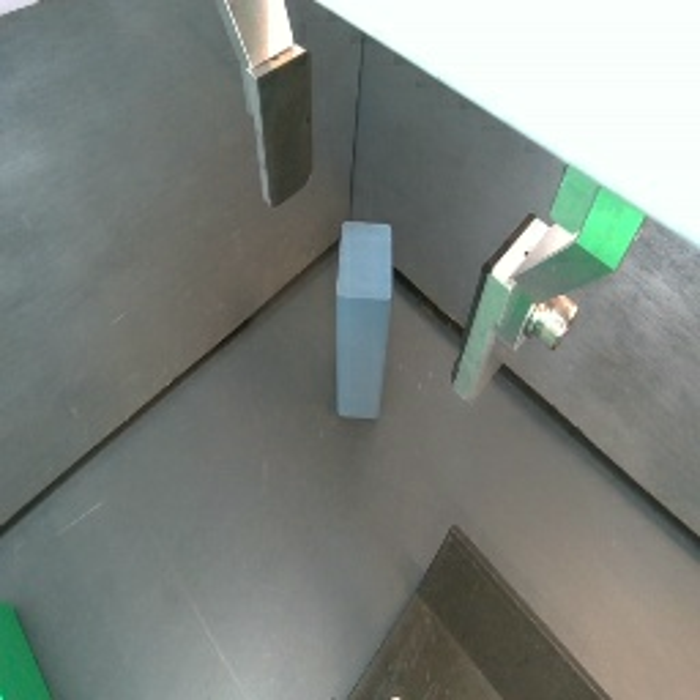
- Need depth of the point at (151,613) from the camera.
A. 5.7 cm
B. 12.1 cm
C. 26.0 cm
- C
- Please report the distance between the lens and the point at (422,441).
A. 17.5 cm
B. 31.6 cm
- B
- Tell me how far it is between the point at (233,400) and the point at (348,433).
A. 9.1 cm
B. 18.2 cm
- A
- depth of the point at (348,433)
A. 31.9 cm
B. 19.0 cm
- A
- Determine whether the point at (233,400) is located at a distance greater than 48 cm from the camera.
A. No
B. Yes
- A
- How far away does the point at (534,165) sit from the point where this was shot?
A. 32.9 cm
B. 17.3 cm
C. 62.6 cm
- A
